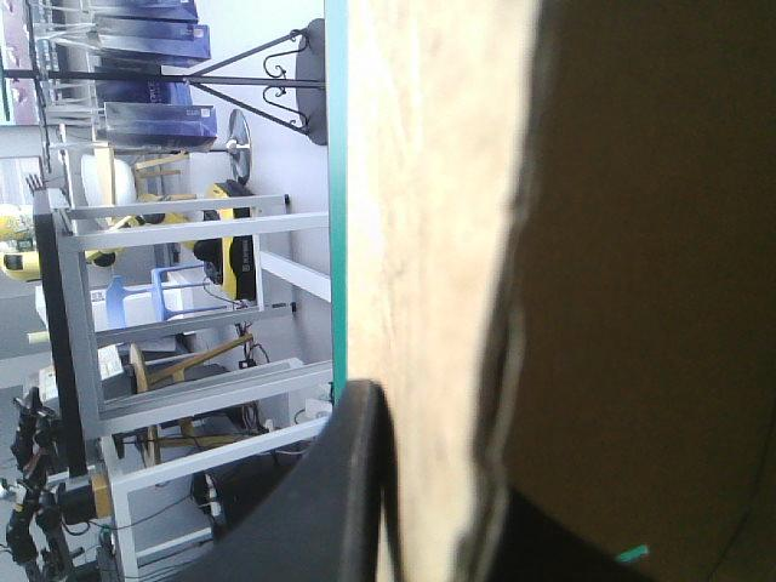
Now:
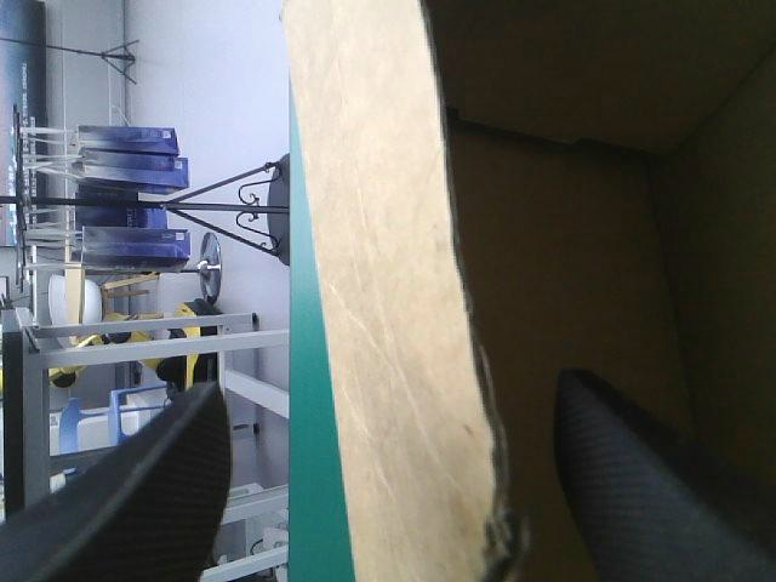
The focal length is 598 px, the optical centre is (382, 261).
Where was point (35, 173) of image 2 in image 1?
[55, 45]
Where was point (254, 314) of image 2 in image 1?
[286, 196]
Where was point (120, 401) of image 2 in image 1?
[162, 279]
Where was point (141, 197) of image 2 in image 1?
[163, 70]
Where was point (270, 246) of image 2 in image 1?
[300, 124]
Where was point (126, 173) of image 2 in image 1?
[145, 44]
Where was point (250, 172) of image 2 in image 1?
[275, 41]
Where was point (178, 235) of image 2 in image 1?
[204, 112]
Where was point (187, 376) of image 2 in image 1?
[223, 258]
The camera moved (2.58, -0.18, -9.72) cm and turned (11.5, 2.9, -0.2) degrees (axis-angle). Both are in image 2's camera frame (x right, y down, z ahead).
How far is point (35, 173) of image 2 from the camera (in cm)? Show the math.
Same point in image 1: (55, 45)
Lens distortion: small
With the camera's turn undone = (55, 45) rotated by (-11.5, -2.9, 0.2) degrees = (33, 168)
Shift in y = 168 - 173 = -5 px, too small to triangulate
Depth ~ 253.9 cm
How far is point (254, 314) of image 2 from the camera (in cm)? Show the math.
Same point in image 1: (286, 196)
Lens distortion: small
With the camera's turn undone = (286, 196) rotated by (-11.5, -2.9, 0.2) degrees = (255, 316)
Shift in y = 316 - 314 = 2 px, too small to triangulate
Depth ~ 354.8 cm
